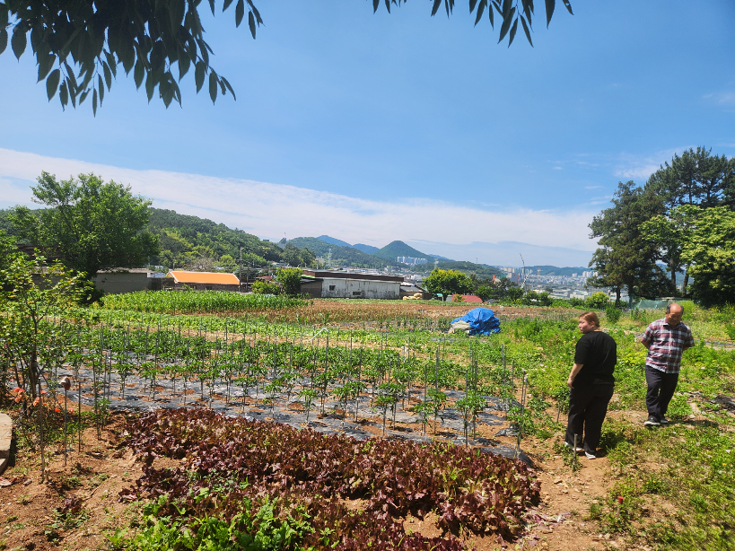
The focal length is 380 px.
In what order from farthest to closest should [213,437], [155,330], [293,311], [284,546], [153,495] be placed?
[293,311] → [155,330] → [213,437] → [153,495] → [284,546]

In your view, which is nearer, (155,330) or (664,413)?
(664,413)

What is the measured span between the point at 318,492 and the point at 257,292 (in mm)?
40695

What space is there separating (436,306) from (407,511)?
3894 centimetres

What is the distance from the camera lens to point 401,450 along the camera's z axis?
4.79m

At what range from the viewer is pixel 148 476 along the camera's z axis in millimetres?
4113

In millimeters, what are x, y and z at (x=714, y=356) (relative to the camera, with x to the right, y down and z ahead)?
(8839, 2067, 9562)

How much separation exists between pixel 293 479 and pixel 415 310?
101 feet

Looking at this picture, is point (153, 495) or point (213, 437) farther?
point (213, 437)

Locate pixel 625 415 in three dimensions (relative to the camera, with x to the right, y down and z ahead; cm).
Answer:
(452, 245, 659)

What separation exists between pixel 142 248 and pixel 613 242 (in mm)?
54400

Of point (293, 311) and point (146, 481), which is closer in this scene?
point (146, 481)

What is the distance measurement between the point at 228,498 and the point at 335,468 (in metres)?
1.29

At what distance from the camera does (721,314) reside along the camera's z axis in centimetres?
2277

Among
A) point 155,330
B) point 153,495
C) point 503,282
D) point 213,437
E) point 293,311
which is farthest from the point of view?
point 503,282

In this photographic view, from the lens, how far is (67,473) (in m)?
4.20

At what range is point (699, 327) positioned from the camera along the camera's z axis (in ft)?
62.8

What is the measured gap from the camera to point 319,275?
5459cm

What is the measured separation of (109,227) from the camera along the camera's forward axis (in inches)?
1355

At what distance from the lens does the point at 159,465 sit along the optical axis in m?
4.73

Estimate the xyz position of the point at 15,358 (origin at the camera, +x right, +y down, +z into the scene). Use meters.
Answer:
(-5.24, 1.24, 5.60)

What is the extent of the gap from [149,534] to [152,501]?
1.93 ft

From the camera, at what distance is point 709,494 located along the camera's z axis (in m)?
3.63
